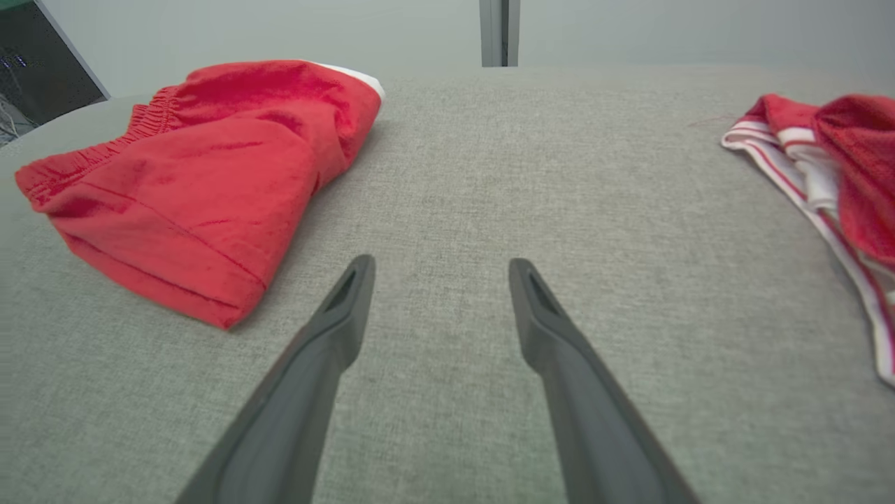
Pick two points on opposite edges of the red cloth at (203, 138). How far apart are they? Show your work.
Real span ≈ 14.1 cm
Opposite edges: (110, 277), (255, 62)
Span in pixels = √((255 − 110)² + (277 − 62)²) = 259 px
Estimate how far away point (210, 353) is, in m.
0.138
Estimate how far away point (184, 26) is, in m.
0.668
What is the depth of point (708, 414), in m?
0.102
